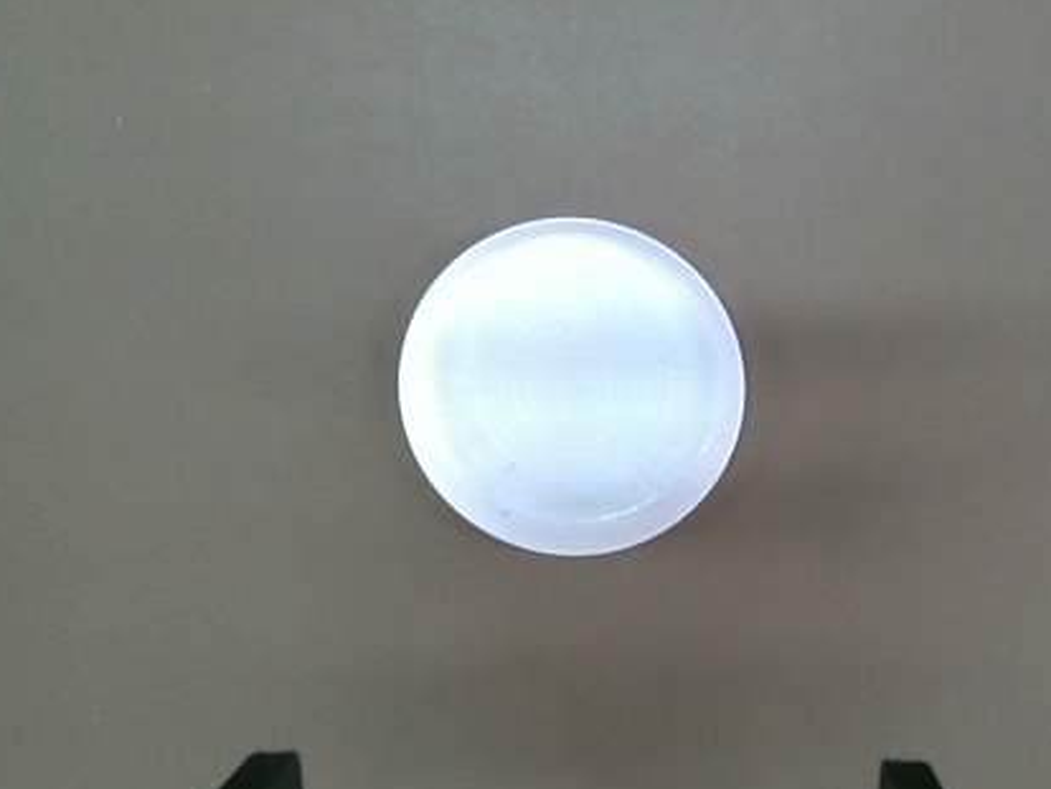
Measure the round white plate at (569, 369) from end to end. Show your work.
True size ≈ 18.6 cm
Opposite edges: (399, 386), (745, 386)
Size in the image = 745 − 399 = 346 px
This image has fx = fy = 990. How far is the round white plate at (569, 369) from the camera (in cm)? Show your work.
Depth = focal length × true size / size in the image = 990 × 18.6 / 346 = 53.2 cm
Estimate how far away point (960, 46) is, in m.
0.507
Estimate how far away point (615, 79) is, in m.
0.507
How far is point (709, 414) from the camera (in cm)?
54.3
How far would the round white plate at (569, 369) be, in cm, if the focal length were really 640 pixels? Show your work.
Depth = focal length × true size / size in the image = 640 × 18.6 / 346 = 34.4 cm
